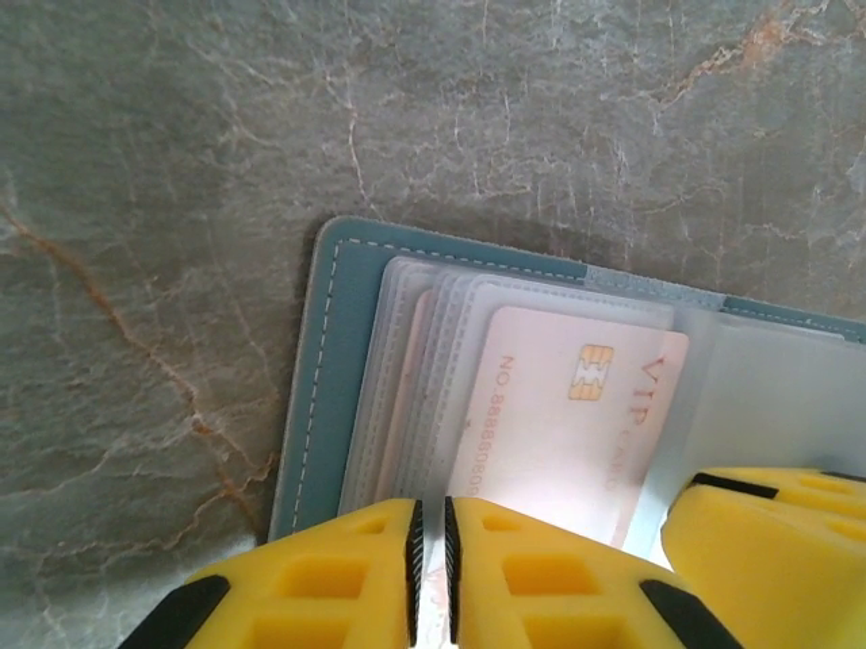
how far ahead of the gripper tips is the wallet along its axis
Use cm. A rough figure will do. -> Roughly 5 centimetres.
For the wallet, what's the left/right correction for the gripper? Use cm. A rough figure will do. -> From here, 9 centimetres to the right.
